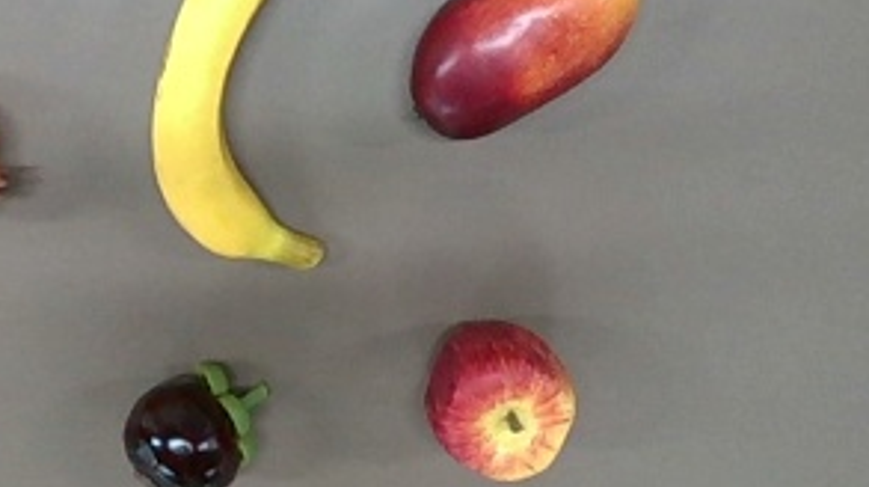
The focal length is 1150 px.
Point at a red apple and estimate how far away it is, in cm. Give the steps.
Location: (499, 399)
Edge pixels: (433, 366), (566, 432)
Size in the image = sqrt((566 - 433)^2 + (432 - 366)^2) = 148 px
Physical size ≈ 6.8 cm
Depth = focal length * physical size / size in the image = 1150 * 6.8 / 148 = 52.8 cm
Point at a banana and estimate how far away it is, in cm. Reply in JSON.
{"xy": [209, 194], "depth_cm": 55.0}
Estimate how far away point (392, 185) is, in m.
0.578
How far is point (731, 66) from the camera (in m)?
0.558
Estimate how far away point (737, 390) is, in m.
0.588
